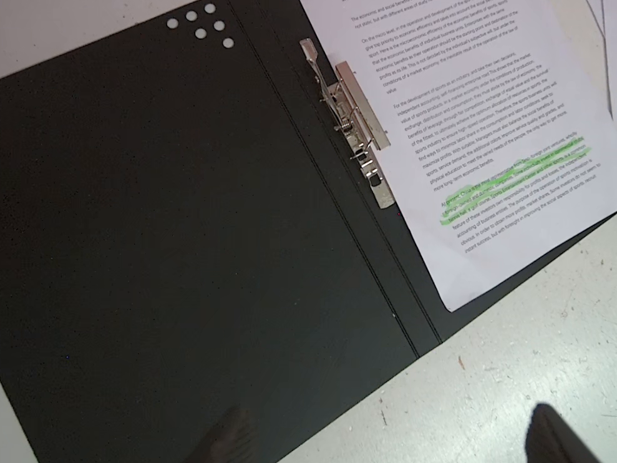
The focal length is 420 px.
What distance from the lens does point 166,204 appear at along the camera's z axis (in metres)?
0.321

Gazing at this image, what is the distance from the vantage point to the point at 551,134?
0.330 m

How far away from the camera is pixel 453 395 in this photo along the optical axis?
0.309 meters

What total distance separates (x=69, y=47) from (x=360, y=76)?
0.213m

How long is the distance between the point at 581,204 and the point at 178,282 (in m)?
0.324

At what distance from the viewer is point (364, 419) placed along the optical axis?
308 millimetres

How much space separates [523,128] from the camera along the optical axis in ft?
1.082

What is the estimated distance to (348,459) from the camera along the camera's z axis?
30.5cm

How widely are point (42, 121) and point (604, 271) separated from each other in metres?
0.444

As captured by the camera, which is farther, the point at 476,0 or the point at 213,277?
the point at 476,0

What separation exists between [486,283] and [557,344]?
75 millimetres

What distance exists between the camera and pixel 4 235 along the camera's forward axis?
1.044 ft

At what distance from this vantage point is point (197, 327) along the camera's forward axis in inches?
12.30

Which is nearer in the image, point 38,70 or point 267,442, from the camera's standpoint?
point 267,442

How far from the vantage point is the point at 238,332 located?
312 mm

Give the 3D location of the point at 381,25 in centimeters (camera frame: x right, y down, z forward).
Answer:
(6.3, -16.2, 33.7)

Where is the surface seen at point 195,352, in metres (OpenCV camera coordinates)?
(-0.073, 0.076, 0.311)

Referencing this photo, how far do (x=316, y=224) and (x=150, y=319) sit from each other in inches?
4.97

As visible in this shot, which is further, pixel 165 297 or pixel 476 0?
pixel 476 0

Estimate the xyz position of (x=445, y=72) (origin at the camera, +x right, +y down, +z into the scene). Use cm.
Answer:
(11.8, -12.6, 33.4)

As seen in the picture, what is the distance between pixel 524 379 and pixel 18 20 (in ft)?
1.476
